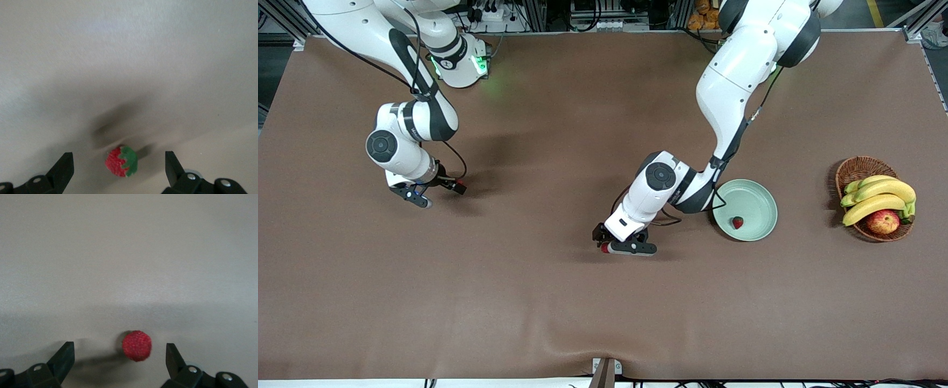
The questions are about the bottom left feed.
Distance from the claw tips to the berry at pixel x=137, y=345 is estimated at 0.8 in.
